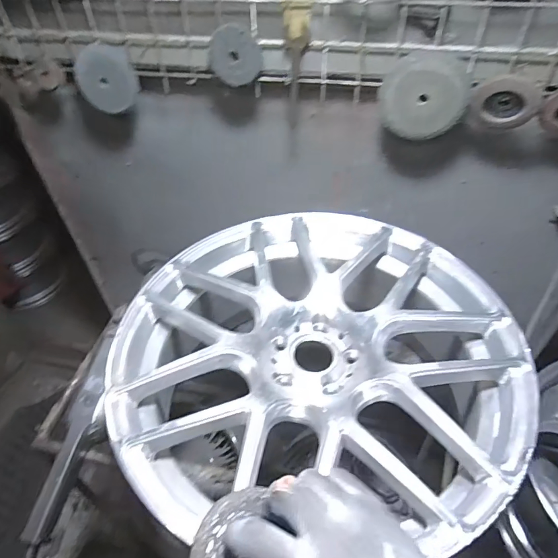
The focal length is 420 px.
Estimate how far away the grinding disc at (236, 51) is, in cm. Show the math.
Opposite edges: (234, 23), (234, 87)
Physical size: about 9.9 cm
Size in pixels = 87 - 23 = 64 px
Distance from the camera = focal length * physical size / size in pixels = 420 * 9.9 / 64 = 65.0 cm
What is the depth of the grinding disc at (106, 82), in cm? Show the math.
Opposite edges: (106, 44), (106, 113)
Physical size: about 11.9 cm
Size in pixels = 113 - 44 = 69 px
Distance from the camera = focal length * physical size / size in pixels = 420 * 11.9 / 69 = 72.4 cm
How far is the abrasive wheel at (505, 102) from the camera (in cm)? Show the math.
Opposite edges: (469, 102), (541, 102)
Physical size: about 10.7 cm
Size in pixels = 541 - 469 = 72 px
Distance from the camera = focal length * physical size / size in pixels = 420 * 10.7 / 72 = 62.4 cm
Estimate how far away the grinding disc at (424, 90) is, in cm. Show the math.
Opposite edges: (378, 95), (469, 95)
Physical size: about 13.9 cm
Size in pixels = 469 - 378 = 91 px
Distance from the camera = focal length * physical size / size in pixels = 420 * 13.9 / 91 = 64.2 cm
